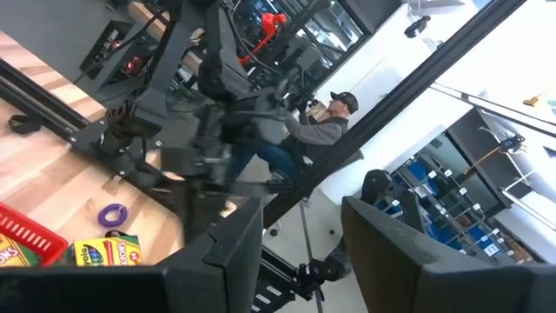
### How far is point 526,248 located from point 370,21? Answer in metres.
~4.09m

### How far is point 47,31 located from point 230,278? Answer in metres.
~3.12m

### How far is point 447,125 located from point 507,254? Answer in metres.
~2.07m

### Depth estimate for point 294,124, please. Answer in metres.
Somewhere near 2.01m.

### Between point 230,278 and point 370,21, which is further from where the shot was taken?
Point 370,21 is further away.

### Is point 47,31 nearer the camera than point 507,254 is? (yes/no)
Yes

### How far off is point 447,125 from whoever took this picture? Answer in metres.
4.30m.

